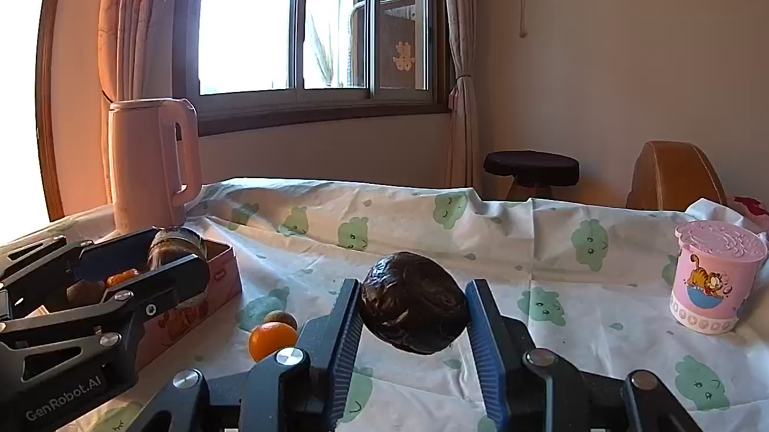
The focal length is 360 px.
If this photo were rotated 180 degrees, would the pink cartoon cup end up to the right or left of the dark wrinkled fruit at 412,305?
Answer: left
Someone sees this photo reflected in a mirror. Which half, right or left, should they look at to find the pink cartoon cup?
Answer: left
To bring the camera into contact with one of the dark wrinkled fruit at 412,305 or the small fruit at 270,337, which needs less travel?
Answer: the dark wrinkled fruit
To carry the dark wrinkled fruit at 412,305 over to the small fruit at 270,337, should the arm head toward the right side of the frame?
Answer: no
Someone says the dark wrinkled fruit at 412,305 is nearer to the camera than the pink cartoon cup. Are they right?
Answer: yes
